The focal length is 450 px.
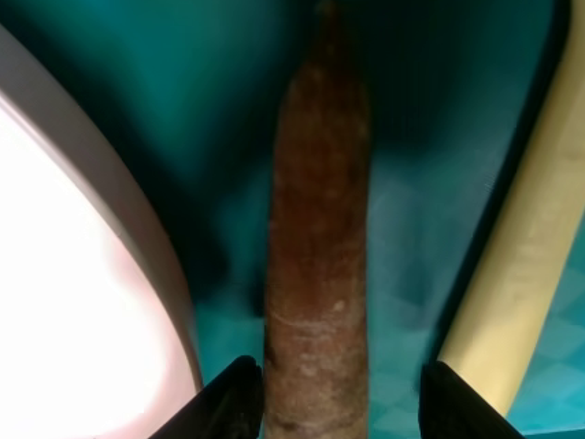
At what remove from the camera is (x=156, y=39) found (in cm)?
7.1

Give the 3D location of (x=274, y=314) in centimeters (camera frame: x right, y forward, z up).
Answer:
(-0.3, 8.0, -1.7)

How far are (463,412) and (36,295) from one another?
94 millimetres

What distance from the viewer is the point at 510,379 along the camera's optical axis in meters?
0.098

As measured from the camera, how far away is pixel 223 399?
0.074 metres

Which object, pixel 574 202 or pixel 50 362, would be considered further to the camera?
pixel 50 362

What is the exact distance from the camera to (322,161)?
6.6 cm

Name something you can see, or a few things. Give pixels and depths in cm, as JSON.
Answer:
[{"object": "pale round plate", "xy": [26, 248], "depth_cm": 9.7}, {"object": "brown sausage-like stick", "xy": [313, 248], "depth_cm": 7.1}, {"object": "pale yellow spoon", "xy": [547, 209], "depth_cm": 7.4}]

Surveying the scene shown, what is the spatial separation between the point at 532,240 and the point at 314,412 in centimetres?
5.2

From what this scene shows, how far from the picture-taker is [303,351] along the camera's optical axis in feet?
0.261

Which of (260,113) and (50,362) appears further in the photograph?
(50,362)

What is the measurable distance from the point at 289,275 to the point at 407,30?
4.2cm

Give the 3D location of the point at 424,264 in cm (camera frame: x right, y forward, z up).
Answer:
(2.8, 9.1, -0.9)

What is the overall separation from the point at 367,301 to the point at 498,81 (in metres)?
0.054

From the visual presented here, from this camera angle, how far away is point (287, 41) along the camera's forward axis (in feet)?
0.223

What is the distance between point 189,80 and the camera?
0.244ft

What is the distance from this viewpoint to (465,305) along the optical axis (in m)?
0.094

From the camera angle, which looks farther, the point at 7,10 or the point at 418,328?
the point at 418,328
